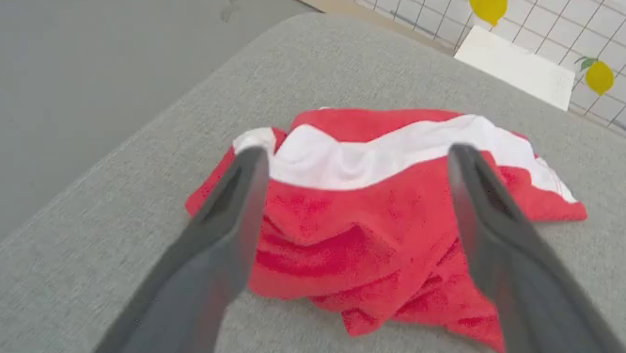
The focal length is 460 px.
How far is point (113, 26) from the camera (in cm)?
94.0
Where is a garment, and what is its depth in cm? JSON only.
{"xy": [358, 251], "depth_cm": 21.5}
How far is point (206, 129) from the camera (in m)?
0.330
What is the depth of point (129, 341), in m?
0.064
